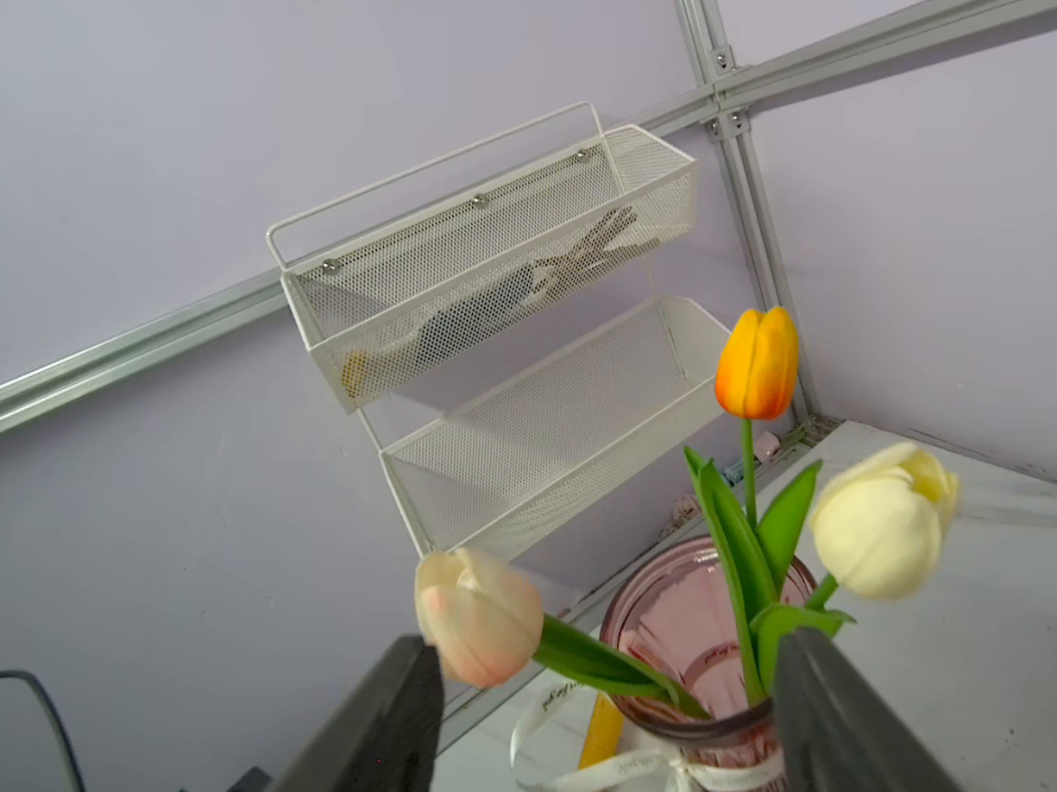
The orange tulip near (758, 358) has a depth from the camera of 0.232 m.
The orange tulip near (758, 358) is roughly 0.030 m across.
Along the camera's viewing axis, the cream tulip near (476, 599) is 0.184 m out.
